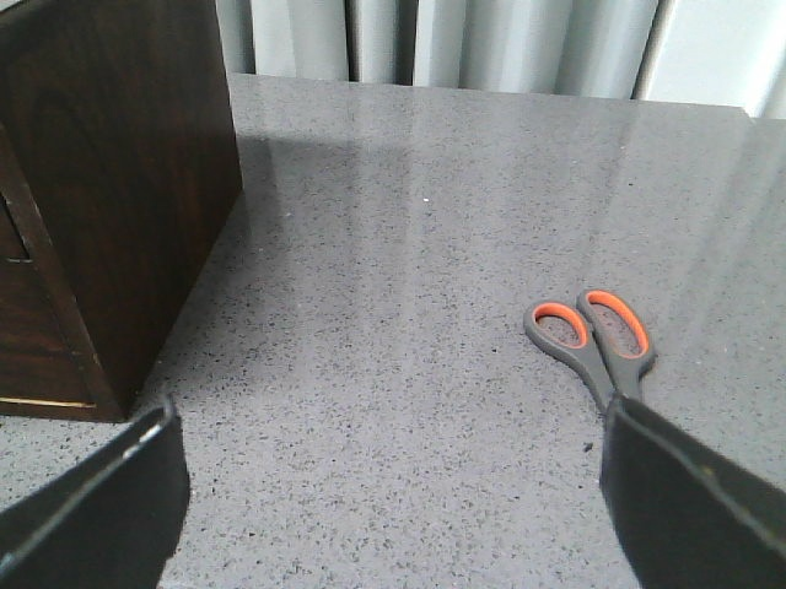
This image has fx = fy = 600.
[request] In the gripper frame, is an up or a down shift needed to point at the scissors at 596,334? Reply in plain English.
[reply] To aim directly at the scissors at 596,334, the end effector must shift, in its own frame, down.
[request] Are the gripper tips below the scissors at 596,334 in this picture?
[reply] Yes.
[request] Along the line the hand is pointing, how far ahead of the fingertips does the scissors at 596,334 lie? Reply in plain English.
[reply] The approach-axis offset between the TCP and the scissors at 596,334 is 25.3cm.
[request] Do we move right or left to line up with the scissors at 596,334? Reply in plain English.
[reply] The side of the gripper that the scissors at 596,334 is on is the right.
